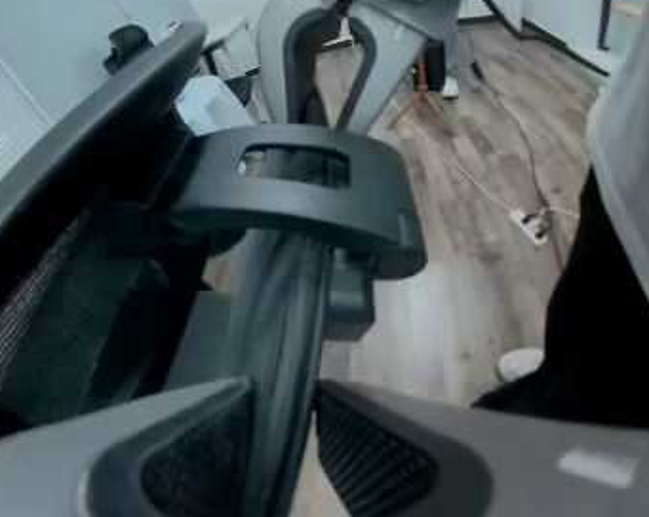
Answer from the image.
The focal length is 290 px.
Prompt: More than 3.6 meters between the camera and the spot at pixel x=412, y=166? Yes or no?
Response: No.

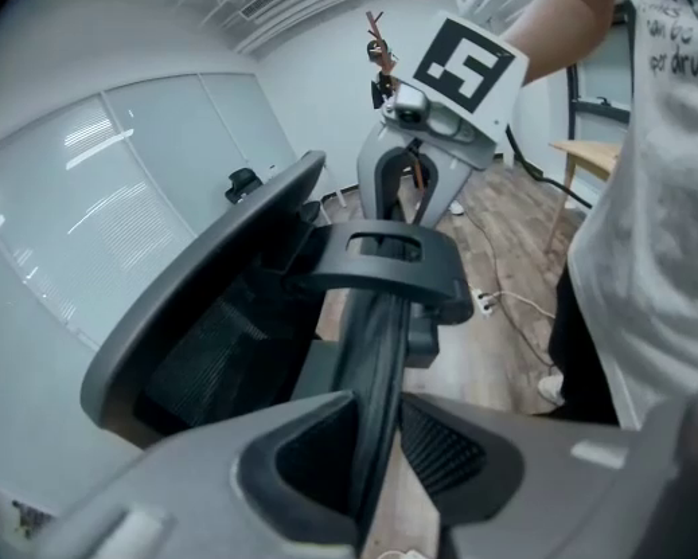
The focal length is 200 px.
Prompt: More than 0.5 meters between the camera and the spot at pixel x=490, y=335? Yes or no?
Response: Yes.

